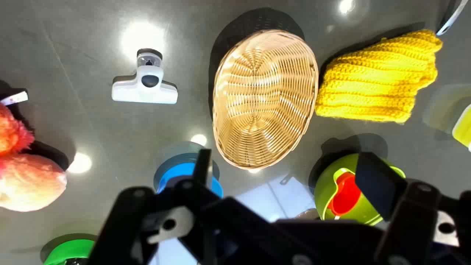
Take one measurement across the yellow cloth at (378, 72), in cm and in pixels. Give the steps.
Physical size ≈ 13.7 cm
Edge pixels: (374, 121), (382, 37)
Apparent size = sqrt((382 - 374)^2 + (121 - 37)^2) = 84 px
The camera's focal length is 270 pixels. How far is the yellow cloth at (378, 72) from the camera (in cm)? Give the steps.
Distance = focal length * physical size / apparent size = 270 * 13.7 / 84 = 44.0 cm
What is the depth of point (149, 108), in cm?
40.3
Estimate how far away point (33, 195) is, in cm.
36.1
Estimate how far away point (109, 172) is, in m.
0.445
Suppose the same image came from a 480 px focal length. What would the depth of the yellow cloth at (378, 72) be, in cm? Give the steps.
Distance = focal length * physical size / apparent size = 480 * 13.7 / 84 = 78.3 cm
